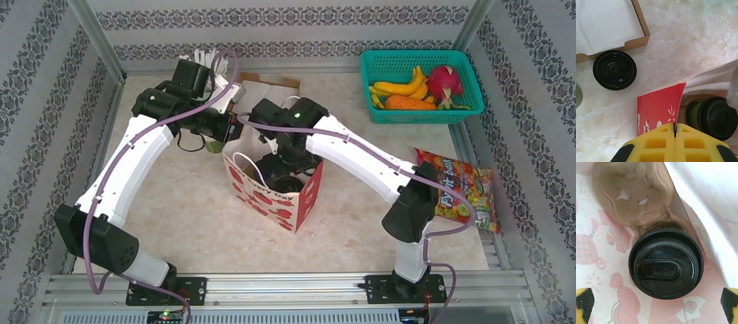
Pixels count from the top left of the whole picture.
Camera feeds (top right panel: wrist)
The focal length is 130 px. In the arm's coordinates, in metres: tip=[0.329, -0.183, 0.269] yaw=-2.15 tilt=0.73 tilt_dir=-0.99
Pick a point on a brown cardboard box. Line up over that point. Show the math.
Brown cardboard box: at (643, 23)
Spot straight below the gripper: (640, 115)
Error right in the picture ≈ -0.011 m, ignoring height (the point only appears right of the landing spot because of the viewpoint)
Error up in the picture ≈ 0.221 m
Picture right, in the arm's axes = (cos(yaw), sin(yaw)) = (cos(-2.15), sin(-2.15)) = (-0.547, -0.837)
Picture up, in the arm's axes = (-sin(yaw), cos(yaw)) = (0.837, -0.547)
Move = error right × picture right + error up × picture up = -0.011 × (-0.547, -0.837) + 0.221 × (0.837, -0.547) = (0.191, -0.112) m
Goal = tip + move = (0.329, -0.183) + (0.191, -0.112) = (0.520, -0.295) m
Distance to move = √(0.191² + (-0.112)²) = 0.221 m
Lined up already (within 0.02 m)? 0.221 ≥ 0.02, so no
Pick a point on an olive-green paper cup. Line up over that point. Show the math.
Olive-green paper cup: at (692, 113)
Spot straight below the gripper: (640, 115)
Error right in the picture ≈ 0.105 m
Error up in the picture ≈ 0.007 m
Picture right, in the arm's axes = (cos(yaw), sin(yaw)) = (cos(-2.15), sin(-2.15)) = (-0.547, -0.837)
Picture up, in the arm's axes = (-sin(yaw), cos(yaw)) = (0.837, -0.547)
Move = error right × picture right + error up × picture up = 0.105 × (-0.547, -0.837) + 0.007 × (0.837, -0.547) = (-0.052, -0.092) m
Goal = tip + move = (0.329, -0.183) + (-0.052, -0.092) = (0.277, -0.275) m
Distance to move = √((-0.052)² + (-0.092)²) = 0.106 m
Lined up already (within 0.02 m)? 0.106 ≥ 0.02, so no
